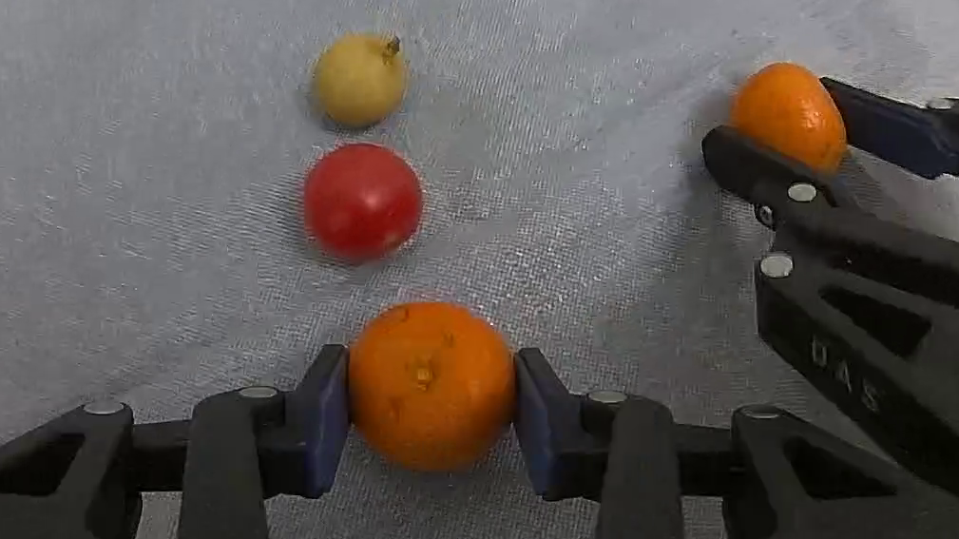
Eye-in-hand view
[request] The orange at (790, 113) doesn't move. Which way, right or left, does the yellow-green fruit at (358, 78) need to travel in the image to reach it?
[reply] right
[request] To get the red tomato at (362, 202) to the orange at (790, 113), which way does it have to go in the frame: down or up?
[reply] up
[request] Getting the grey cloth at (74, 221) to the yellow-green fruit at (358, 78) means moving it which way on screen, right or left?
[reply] right
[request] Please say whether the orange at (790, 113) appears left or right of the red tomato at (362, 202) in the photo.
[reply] right
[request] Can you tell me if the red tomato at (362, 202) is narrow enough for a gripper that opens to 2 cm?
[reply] No
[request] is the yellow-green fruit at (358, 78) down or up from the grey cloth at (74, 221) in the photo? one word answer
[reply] up
